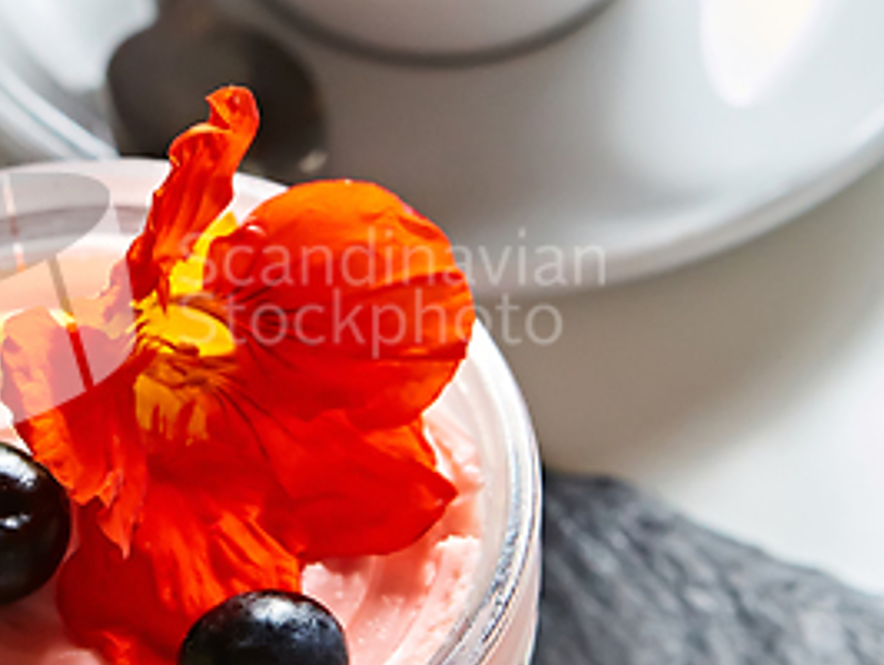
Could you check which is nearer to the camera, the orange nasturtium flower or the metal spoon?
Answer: The orange nasturtium flower
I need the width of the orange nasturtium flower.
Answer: 0.049 metres
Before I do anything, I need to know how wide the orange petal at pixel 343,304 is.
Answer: 0.024 metres
